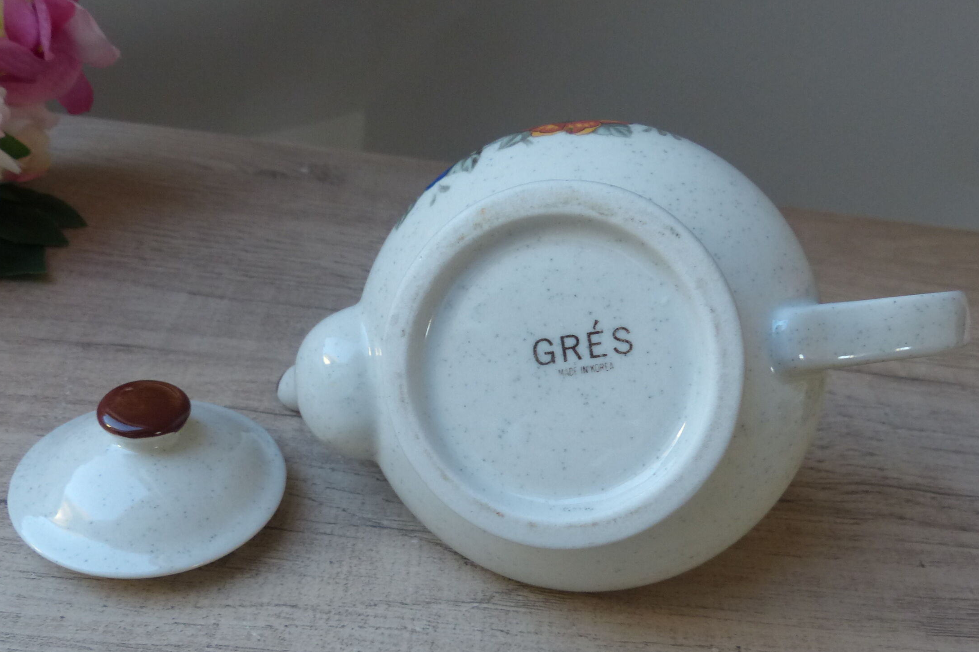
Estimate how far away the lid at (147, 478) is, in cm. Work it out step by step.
Endpoints: (11, 478), (286, 478)
True size ≈ 9.1 cm
Size in pixels = 286 − 11 = 275 px
Focal length ≈ 860 px
Depth = focal length × true size ÷ size in pixels = 860 × 9.1 ÷ 275 = 28.5 cm
